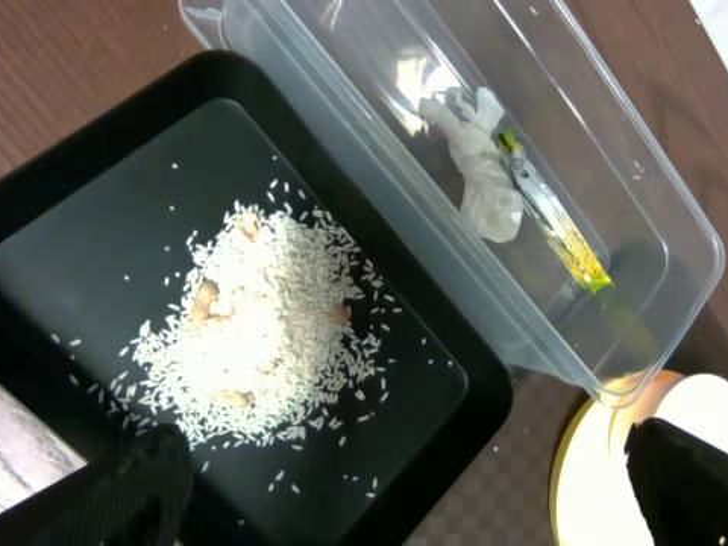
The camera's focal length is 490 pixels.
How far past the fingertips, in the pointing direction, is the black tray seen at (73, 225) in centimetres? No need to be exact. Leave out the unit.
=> 17
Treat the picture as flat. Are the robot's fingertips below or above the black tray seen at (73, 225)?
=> below
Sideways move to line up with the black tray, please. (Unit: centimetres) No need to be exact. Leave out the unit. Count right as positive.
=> -17
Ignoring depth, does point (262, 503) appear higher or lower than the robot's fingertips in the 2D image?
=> lower
